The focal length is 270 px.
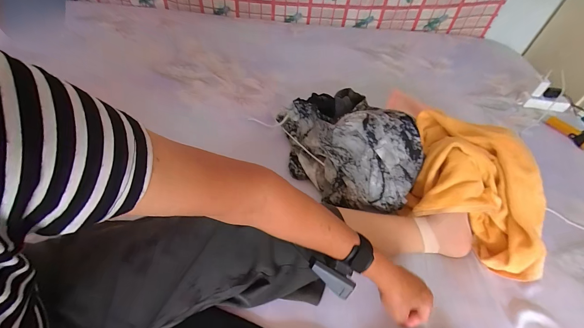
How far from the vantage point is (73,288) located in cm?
34.7

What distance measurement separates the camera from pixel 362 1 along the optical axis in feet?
3.473

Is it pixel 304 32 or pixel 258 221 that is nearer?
pixel 258 221

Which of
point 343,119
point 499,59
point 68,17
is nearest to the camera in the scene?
point 343,119

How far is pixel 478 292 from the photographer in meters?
0.483

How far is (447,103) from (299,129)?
513 millimetres

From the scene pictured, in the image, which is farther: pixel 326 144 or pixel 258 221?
pixel 326 144

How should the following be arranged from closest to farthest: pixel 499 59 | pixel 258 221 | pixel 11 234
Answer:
pixel 11 234 < pixel 258 221 < pixel 499 59

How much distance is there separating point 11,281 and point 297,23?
117.0 cm

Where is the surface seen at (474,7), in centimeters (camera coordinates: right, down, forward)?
(71.8, -61.6, 106.2)

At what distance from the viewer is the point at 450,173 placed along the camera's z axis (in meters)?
0.501

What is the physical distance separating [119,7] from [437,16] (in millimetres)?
1355

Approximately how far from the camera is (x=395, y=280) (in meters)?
0.392

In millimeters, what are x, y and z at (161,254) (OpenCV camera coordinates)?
(-180, 124, 373)

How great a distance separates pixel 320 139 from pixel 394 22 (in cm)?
81.2

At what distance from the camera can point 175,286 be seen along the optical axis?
0.376 meters

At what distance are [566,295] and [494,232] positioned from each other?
154 mm

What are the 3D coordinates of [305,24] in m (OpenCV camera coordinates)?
(0.057, -0.594, 1.150)

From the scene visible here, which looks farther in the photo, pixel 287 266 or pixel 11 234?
pixel 287 266

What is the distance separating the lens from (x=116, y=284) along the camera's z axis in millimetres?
361

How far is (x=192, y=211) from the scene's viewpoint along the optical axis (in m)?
0.271

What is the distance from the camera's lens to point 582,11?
96.7 cm

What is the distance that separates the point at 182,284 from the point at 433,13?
127.3 centimetres
